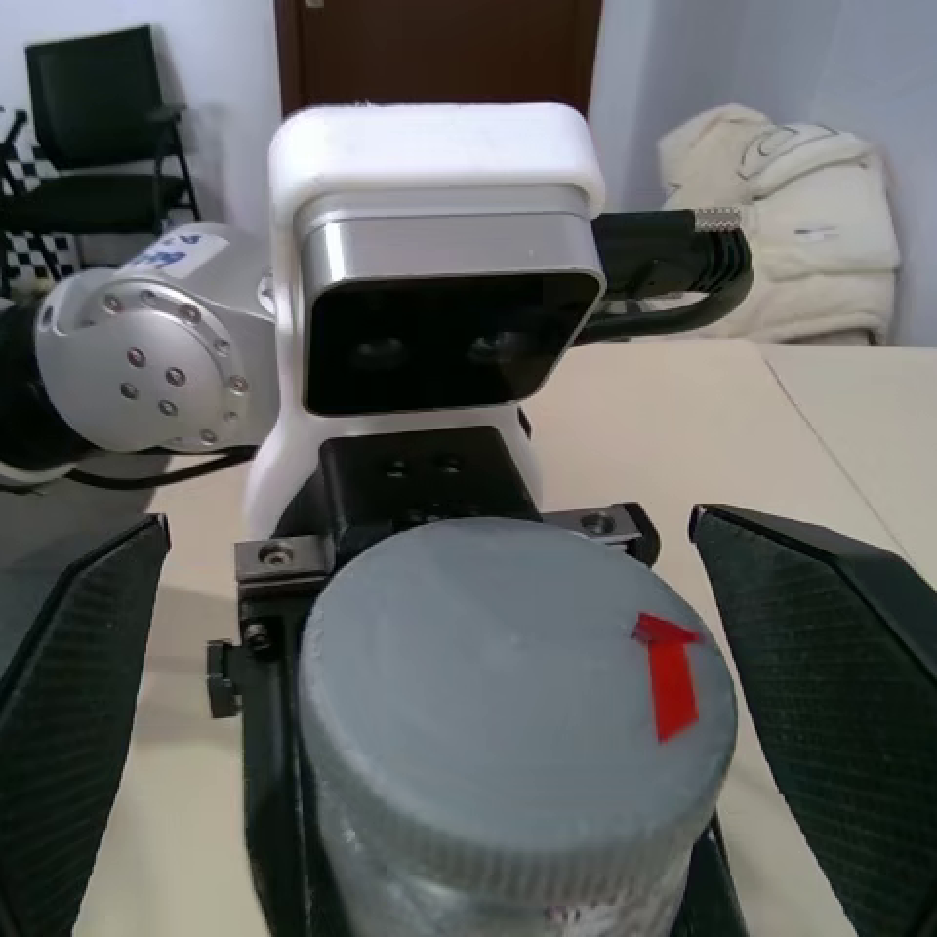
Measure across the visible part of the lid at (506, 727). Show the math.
Actual size ≈ 4.4 cm
Opposite edges: (299, 727), (736, 727)
Size in pixels = 736 - 299 = 437 px
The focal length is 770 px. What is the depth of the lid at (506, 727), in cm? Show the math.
Depth = focal length * actual size / size in pixels = 770 * 4.4 / 437 = 7.8 cm
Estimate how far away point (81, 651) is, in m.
0.073
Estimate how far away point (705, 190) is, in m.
1.091
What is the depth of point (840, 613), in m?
0.072
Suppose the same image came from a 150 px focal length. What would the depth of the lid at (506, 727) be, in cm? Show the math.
Depth = focal length * actual size / size in pixels = 150 * 4.4 / 437 = 1.5 cm
